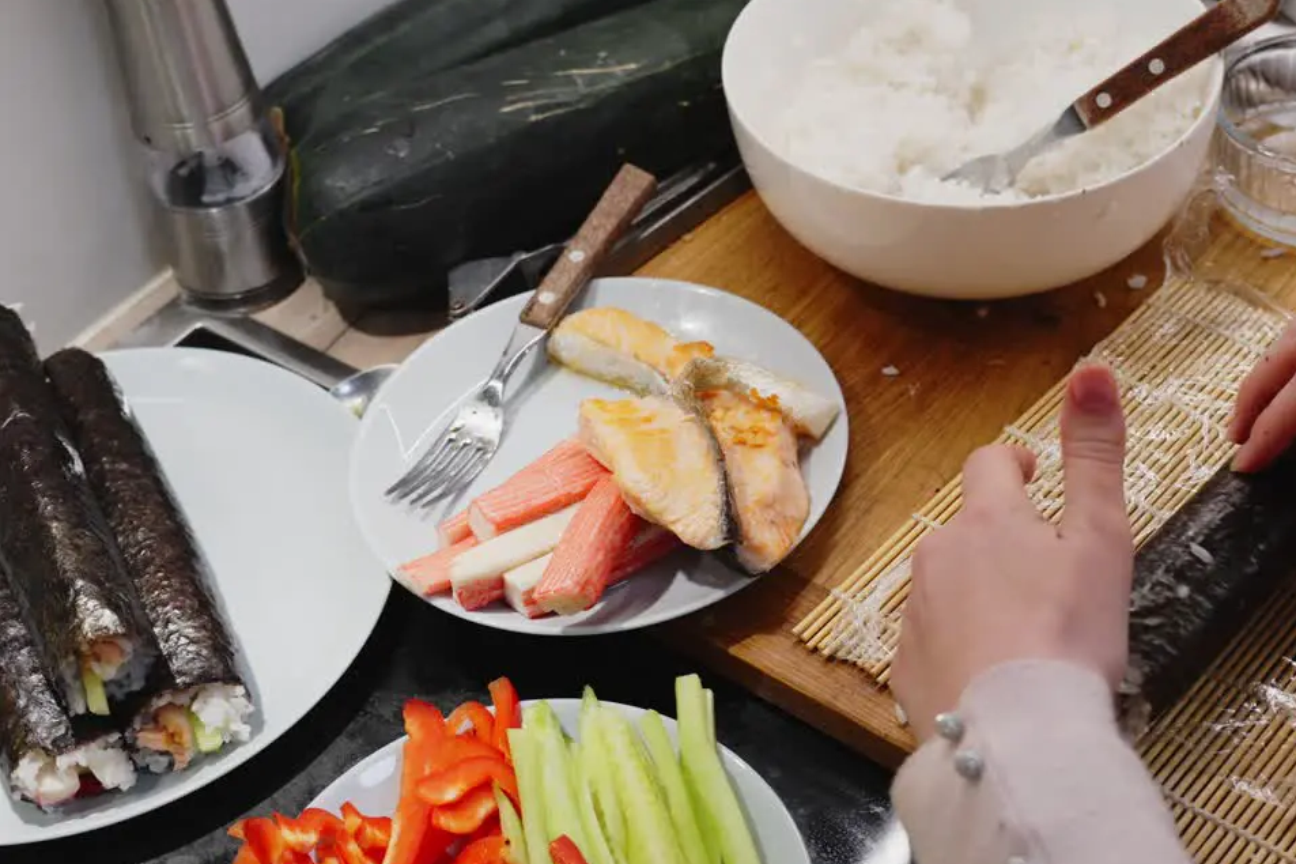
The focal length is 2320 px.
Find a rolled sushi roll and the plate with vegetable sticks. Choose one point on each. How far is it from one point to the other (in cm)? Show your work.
Rolled sushi roll: at (161, 576), depth ≈ 90.5 cm
Plate with vegetable sticks: at (537, 817), depth ≈ 83.8 cm
Offset across the image ≈ 17.7 cm
Depth offset = 90.5 - 83.8 = 6.7 cm
Straight-line distance = √(offset across the image² + depth offset²) = √(17.7² + 6.7²) = 18.9 cm
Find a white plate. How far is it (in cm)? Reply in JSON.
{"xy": [558, 421], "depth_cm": 100.6}
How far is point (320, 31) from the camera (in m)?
1.161
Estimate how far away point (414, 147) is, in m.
1.072
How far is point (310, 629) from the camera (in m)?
0.933
